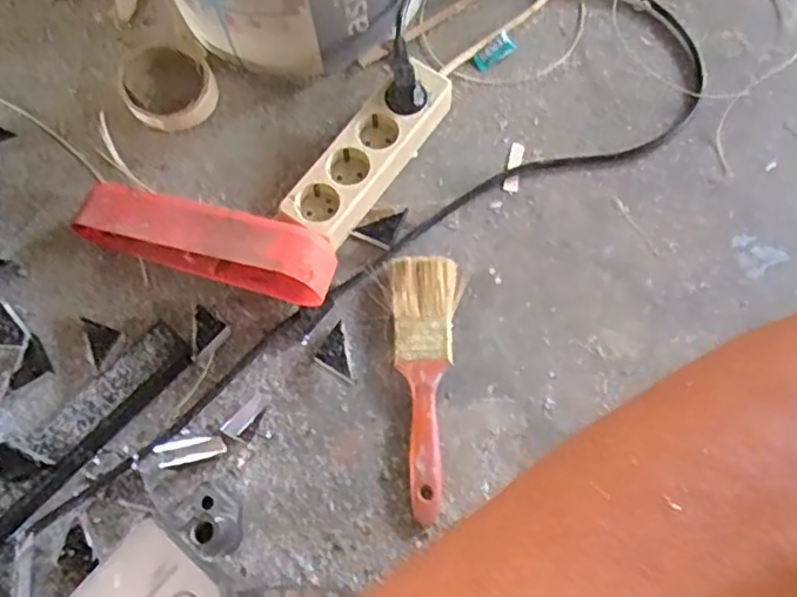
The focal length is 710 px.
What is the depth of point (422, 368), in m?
0.583
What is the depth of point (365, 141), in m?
0.640
